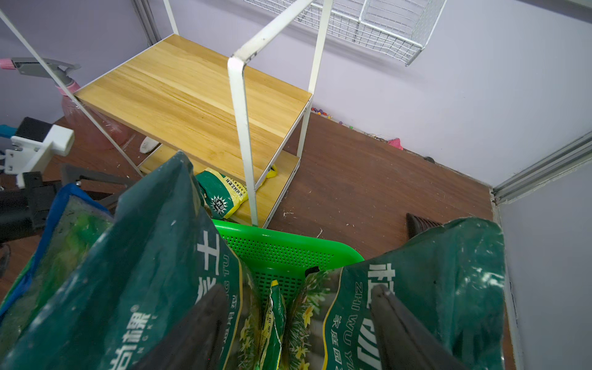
**Question:** Suppose you drive the end effector forward by 14 centimeters. Would you still come up short of the green basket seen at column 278, row 255?
**Answer:** yes

**Question:** Estimate the straight-line distance from the gripper tips to the green fertilizer bag seen at column 153, row 265. Answer in a sentence.
**Answer:** The distance separating the green fertilizer bag seen at column 153, row 265 from the fingertips is 8.3 centimeters.

**Question:** For alignment with the green basket seen at column 278, row 255, would you move the gripper left or right? Answer in a sentence.
**Answer:** Relative to the gripper, the green basket seen at column 278, row 255 is on the left.

